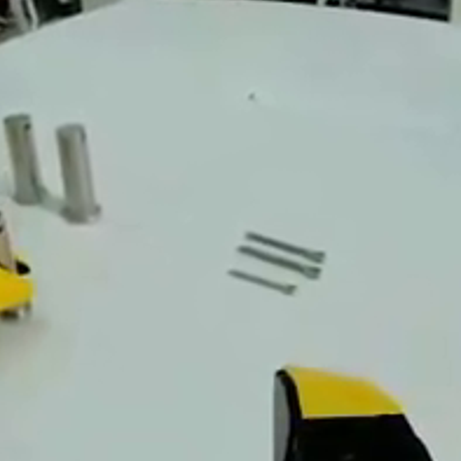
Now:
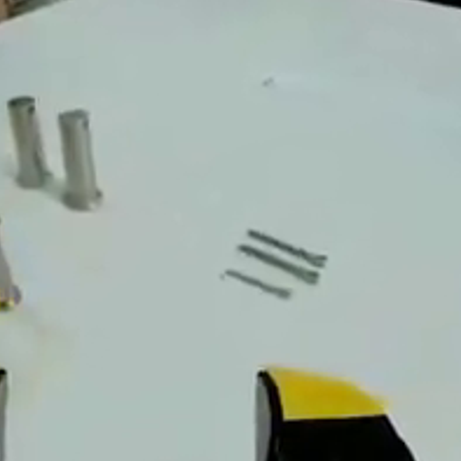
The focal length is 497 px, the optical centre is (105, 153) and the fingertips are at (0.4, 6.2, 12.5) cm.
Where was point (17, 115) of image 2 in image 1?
[13, 133]
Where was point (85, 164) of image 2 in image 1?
[83, 179]
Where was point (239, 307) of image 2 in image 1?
[243, 305]
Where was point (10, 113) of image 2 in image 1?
[6, 131]
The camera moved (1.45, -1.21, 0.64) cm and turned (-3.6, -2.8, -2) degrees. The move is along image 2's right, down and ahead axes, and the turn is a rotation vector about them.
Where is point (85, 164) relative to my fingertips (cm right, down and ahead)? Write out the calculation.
Match in image 1: (83, 179)
Lens distortion: small
Without the rotation = (83, 179) rotated by (3.6, 2.8, 2) degrees = (107, 147)
Disparity in x = 107 - 85 = 22 px
Pixels from centre = 107 - 105 = 2 px
Depth = (focal length × move right - pixels from centre × move ahead) / disparity = (497 × 1.45 - 2 × 0.64) / 22 = (720.65 - 1.28) / 22 = 719.37 / 22 = 32.7 cm
Right of the camera = (x - centre x) × depth / focal length = (85 - 105) × 32.7 / 497 = -1.3 cm
Down from the camera = (y - centre y) × depth / focal length = (164 - 153) × 32.7 / 497 = 0.7 cm
From the fingertips = (right, down, depth) - fingertips = (-1.3, 0.7, 32.7) - (0.4, 6.2, 12.5) = (-1.7, -5.5, 20.2) cm
If I closed now, would that point be between the fingertips? no
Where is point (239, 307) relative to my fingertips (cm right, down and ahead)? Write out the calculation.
Match in image 1: (243, 305)
Lens distortion: significant, but it mostly cancels in the depth
Without the rotation = (243, 305) rotated by (3.6, 2.8, 2) degrees = (262, 278)
Disparity in y = 278 - 307 = -29 px
Pixels from centre = 278 - 153 = 125 px
Depth = (focal length × move down - pixels from centre × move ahead) / disparity = (497 × (-1.21) - 125 × 0.64) / (-29) = (-601.37 - 80) / (-29) = -681.37 / (-29) = 23.5 cm
Right of the camera ≈ 6.7 cm
Down from the camera ≈ 7.7 cm
From the fingertips = (right, down, depth) - fingertips = (6.7, 7.7, 23.5) - (0.4, 6.2, 12.5) = (6.3, 1.5, 11.0) cm
If I closed now, would that point be between the fingertips? no
